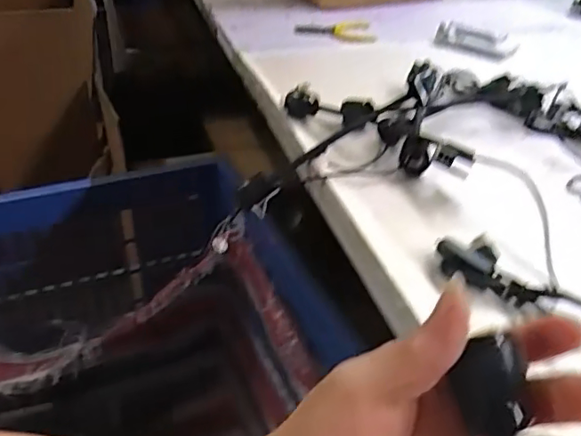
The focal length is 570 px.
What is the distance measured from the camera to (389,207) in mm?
494

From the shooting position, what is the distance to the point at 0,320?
1.01 meters

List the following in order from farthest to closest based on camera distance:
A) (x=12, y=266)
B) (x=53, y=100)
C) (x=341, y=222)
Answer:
(x=53, y=100), (x=12, y=266), (x=341, y=222)

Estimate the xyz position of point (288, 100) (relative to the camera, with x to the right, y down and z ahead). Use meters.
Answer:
(-0.002, -0.125, 0.609)

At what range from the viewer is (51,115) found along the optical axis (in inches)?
56.43

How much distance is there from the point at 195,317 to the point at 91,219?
34.9 centimetres

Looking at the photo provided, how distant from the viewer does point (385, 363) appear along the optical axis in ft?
0.66

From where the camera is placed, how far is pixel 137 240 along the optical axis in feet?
3.41

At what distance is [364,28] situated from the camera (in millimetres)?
882

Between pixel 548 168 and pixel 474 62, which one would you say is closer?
pixel 548 168

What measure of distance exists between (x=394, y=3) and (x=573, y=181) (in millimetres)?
608

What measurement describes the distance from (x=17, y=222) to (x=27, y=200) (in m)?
0.04

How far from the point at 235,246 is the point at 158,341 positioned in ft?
1.33

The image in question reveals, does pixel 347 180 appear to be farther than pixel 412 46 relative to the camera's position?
No

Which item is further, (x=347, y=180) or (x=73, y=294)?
(x=73, y=294)

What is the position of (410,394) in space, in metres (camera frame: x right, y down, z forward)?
(0.042, 0.062, 0.200)

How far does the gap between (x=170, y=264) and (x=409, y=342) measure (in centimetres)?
94.4

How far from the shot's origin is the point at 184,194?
3.355ft

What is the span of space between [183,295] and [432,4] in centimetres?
73.3

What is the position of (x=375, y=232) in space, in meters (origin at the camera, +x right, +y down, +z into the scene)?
(0.068, 0.012, 0.462)

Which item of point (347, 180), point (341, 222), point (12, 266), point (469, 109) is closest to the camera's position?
point (341, 222)

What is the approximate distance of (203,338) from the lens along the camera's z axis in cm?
124.3

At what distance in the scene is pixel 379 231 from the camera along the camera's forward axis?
1.529 feet
